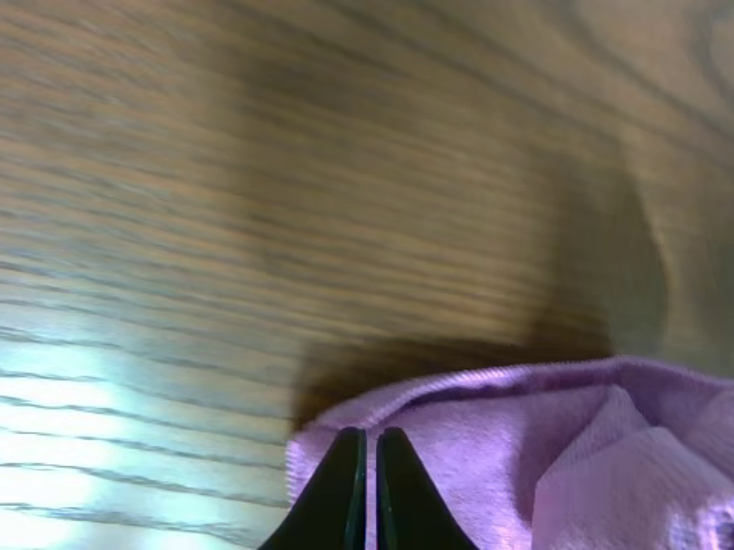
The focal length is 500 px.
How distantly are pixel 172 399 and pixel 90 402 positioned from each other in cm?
2.5

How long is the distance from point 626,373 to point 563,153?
10.2cm

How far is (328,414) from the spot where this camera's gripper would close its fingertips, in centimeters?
9.3

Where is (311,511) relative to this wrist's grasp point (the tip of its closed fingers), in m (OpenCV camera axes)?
(-0.006, -0.004, -0.033)

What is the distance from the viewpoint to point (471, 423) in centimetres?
19.0

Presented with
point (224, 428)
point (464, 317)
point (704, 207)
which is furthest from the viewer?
point (704, 207)

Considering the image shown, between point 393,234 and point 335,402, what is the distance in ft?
0.220

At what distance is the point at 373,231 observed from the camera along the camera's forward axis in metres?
0.181

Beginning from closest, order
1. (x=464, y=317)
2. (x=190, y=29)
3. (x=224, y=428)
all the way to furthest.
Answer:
(x=190, y=29) < (x=224, y=428) < (x=464, y=317)

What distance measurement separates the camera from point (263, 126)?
16.3 cm

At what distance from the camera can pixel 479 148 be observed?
18.8 centimetres

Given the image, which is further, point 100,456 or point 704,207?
point 704,207

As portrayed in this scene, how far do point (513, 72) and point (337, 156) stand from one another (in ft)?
0.249

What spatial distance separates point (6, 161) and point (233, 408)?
0.105m

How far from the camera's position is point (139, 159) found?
15.4 cm

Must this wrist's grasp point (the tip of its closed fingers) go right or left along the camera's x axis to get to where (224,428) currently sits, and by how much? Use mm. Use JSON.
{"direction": "left", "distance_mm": 50}

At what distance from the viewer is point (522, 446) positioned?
19.3 centimetres

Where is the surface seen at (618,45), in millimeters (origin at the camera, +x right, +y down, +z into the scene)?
(101, -93, 198)

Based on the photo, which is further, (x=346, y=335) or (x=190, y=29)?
(x=346, y=335)

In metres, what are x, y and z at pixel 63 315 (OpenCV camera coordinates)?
(-0.095, 0.013, 0.155)

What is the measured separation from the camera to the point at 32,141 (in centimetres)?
14.4

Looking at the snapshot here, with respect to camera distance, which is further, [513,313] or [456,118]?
[513,313]

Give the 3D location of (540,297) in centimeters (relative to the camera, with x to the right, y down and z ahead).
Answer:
(7.3, 0.9, 20.9)

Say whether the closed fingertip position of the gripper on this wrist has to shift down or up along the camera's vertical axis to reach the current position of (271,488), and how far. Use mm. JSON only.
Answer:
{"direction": "down", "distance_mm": 47}

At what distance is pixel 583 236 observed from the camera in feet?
0.688

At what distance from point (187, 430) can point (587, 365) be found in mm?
165

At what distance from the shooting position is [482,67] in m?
0.183
